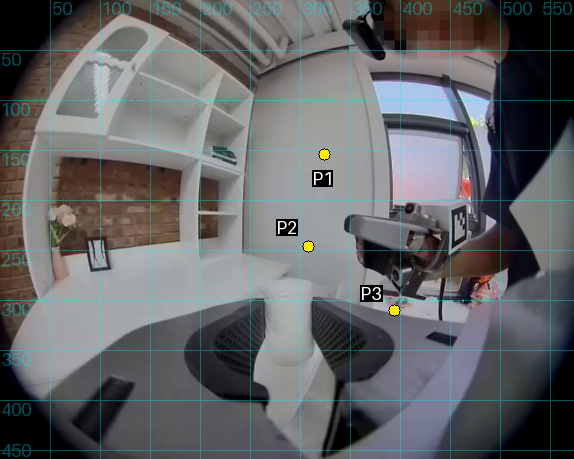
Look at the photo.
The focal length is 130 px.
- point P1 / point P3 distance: 44.3 inches
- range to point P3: 24.2 inches
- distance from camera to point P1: 34.7 inches
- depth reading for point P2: 37.5 inches
